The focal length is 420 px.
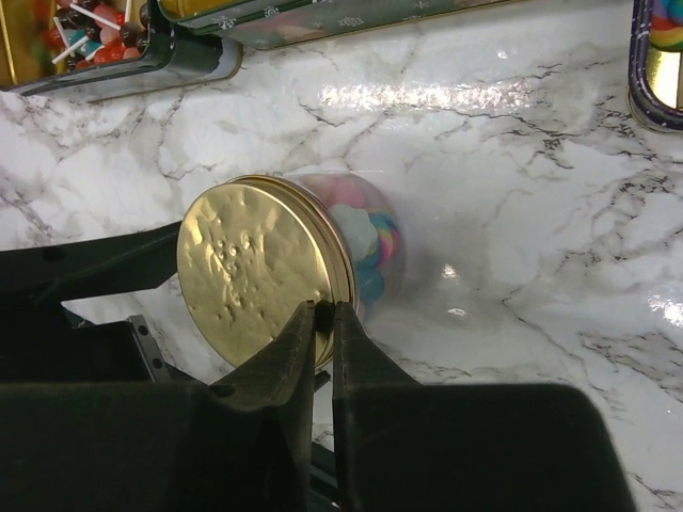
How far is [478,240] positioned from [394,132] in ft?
0.201

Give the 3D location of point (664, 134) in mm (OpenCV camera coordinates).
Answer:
(108, -42, 139)

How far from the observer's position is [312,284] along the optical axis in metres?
0.147

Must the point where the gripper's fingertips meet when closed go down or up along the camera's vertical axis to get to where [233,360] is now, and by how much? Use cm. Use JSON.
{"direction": "down", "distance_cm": 2.3}

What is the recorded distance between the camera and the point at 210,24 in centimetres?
17.3

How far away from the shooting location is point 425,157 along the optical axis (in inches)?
7.27

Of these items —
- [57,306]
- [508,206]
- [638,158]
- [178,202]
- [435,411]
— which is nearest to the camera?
[435,411]

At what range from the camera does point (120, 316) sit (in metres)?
0.352

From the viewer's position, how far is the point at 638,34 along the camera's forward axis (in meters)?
0.096

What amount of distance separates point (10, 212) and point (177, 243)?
0.370 metres

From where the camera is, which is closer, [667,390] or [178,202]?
[667,390]

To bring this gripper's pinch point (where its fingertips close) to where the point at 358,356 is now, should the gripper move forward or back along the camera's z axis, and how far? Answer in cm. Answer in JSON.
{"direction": "back", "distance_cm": 5.4}

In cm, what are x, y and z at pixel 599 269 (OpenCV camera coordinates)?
(9.7, 0.4, 15.8)

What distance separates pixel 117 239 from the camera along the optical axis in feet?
0.620

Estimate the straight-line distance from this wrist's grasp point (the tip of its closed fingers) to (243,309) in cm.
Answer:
3.9

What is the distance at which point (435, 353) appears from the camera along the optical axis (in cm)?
20.2

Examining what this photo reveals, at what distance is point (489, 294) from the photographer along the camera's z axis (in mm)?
182

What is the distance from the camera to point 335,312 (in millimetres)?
135

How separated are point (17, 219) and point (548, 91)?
48.8 centimetres

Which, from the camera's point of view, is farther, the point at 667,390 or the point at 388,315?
the point at 388,315

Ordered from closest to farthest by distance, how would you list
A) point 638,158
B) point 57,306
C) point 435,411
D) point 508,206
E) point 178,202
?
point 435,411 < point 638,158 < point 508,206 < point 57,306 < point 178,202

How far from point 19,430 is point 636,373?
0.618ft

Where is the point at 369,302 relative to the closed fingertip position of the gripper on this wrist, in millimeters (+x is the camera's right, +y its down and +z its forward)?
(17, 0, 37)

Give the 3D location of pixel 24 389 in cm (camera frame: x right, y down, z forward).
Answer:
(-2.7, 1.1, 3.5)

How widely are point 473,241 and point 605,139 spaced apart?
0.201 feet

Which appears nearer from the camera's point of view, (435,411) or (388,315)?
(435,411)

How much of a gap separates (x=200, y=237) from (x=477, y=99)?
0.414 ft
